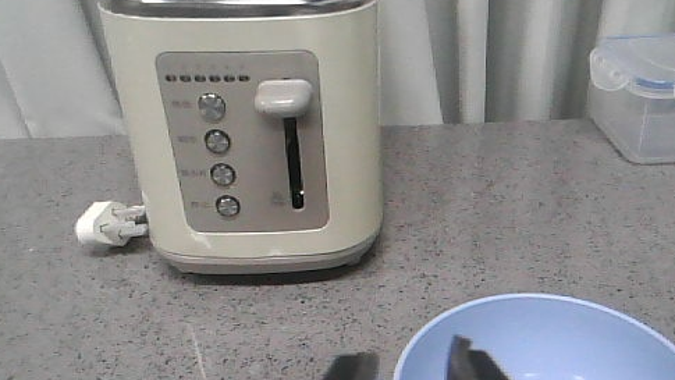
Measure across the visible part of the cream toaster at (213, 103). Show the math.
Physical span ≈ 13.9 cm
Edge pixels: (121, 106), (376, 99)
Span in pixels = √((376 - 121)² + (106 - 99)²) = 255 px
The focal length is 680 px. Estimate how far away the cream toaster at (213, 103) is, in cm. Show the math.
Distance from the camera = focal length · physical span / span in pixels = 680 · 13.9 / 255 = 37.1 cm
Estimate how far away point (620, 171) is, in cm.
57.4
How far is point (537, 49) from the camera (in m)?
0.649
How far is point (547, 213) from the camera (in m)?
0.518
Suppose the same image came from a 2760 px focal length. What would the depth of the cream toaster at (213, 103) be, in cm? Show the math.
Distance from the camera = focal length · physical span / span in pixels = 2760 · 13.9 / 255 = 150.4 cm
